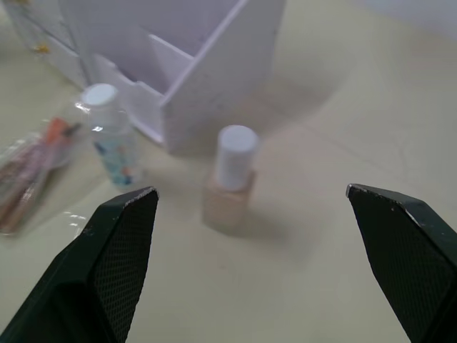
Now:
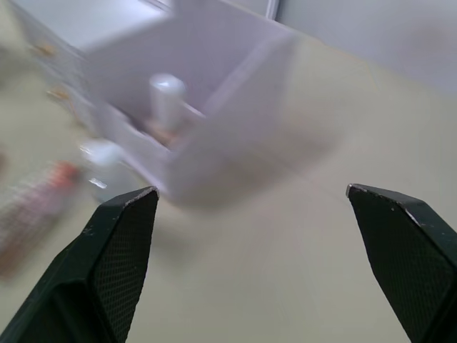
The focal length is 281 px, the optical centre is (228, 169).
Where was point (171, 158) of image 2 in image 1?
[165, 105]
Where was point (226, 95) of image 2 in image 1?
[217, 38]
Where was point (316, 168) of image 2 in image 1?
[310, 115]
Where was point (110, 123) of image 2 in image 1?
[99, 75]
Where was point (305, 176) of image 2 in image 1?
[300, 122]
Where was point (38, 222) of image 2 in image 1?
[38, 177]
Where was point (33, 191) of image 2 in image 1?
[29, 148]
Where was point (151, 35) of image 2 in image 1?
out of view
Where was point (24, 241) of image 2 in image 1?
[26, 195]
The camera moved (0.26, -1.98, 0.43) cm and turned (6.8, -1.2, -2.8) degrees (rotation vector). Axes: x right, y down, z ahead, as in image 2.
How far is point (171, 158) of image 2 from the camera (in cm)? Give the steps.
Match in image 1: (165, 105)
Lens distortion: small
With the camera's turn undone = (165, 105) rotated by (-6.8, 1.2, 2.8) degrees = (175, 137)
Parallax in y = 137 − 158 = -21 px
Pixels from centre = 137 − 169 = -32 px
Depth = (focal length × move down − pixels from centre × move ahead) / parallax = (281 × (-1.98) − (-32) × 0.43) / (-21) = (-556.38 − (-13.76)) / (-21) = -542.62 / (-21) = 25.8 cm
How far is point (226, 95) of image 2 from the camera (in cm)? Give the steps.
Match in image 1: (217, 38)
Lens distortion: small
With the camera's turn undone = (217, 38) rotated by (-6.8, 1.2, 2.8) degrees = (229, 76)
Parallax in y = 76 − 95 = -19 px
Pixels from centre = 76 − 169 = -93 px
Depth = (focal length × move down − pixels from centre × move ahead) / parallax = (281 × (-1.98) − (-93) × 0.43) / (-19) = (-556.38 − (-39.99)) / (-19) = -516.39 / (-19) = 27.2 cm
